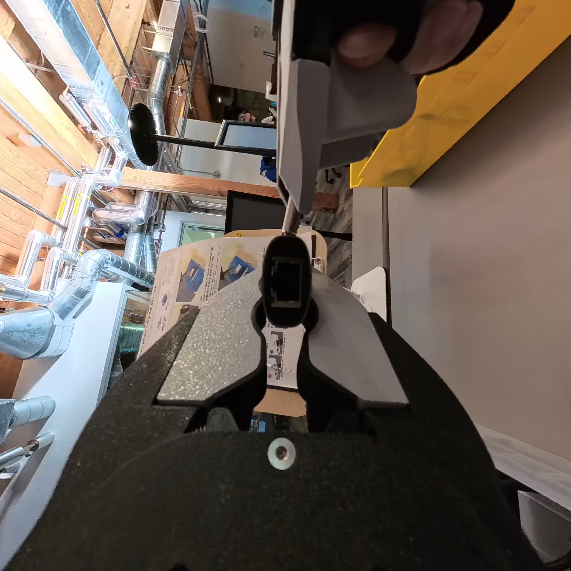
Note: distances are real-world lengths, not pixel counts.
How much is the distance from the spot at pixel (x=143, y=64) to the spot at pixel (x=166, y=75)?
approx. 0.540m

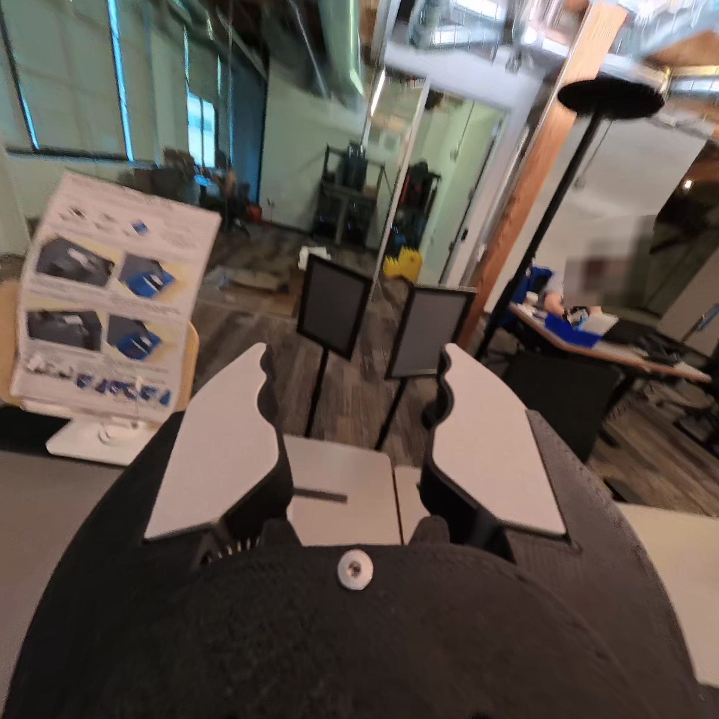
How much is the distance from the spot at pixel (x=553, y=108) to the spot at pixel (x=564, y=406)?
approx. 2.326m

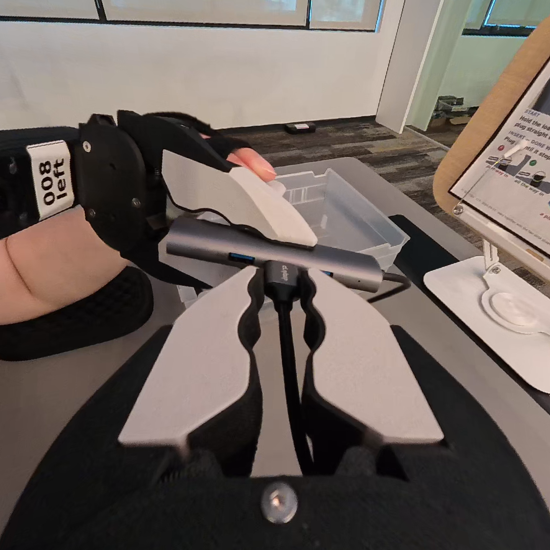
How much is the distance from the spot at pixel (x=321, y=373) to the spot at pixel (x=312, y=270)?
approx. 0.053m

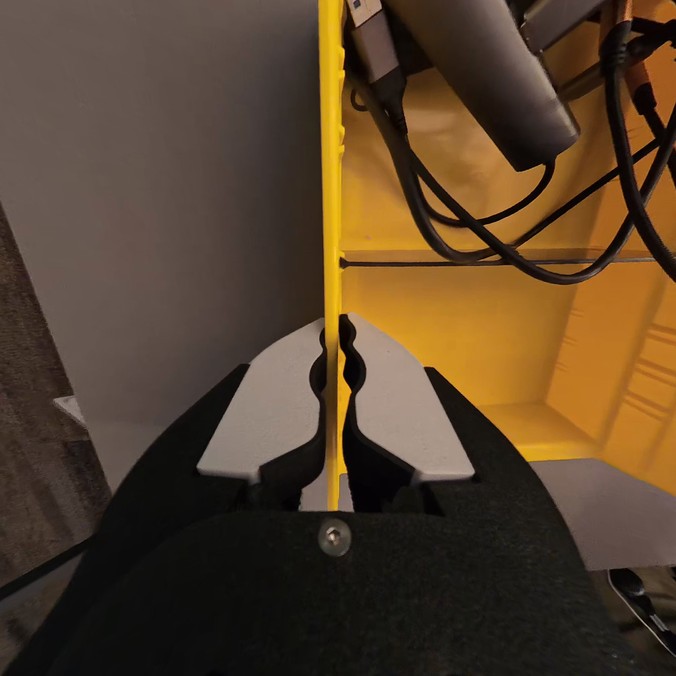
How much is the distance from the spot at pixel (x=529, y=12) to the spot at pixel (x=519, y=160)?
approx. 0.049m

